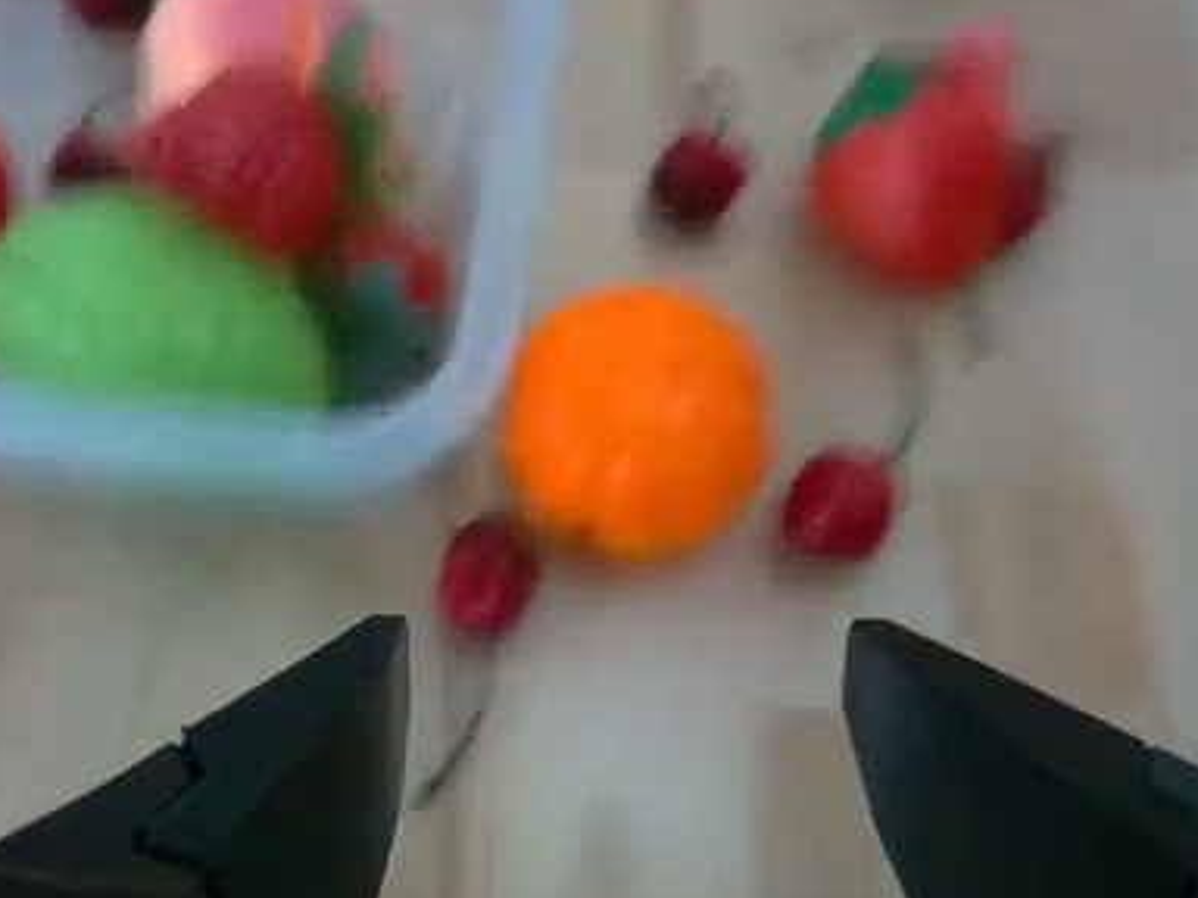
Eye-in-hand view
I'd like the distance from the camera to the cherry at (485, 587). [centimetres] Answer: 19.2 cm.
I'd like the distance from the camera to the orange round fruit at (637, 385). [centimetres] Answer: 18.2 cm.
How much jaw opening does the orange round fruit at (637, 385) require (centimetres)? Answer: 4.8 cm.
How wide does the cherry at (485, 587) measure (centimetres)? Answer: 1.8 cm.
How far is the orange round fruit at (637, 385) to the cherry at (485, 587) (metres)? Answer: 0.048 m.
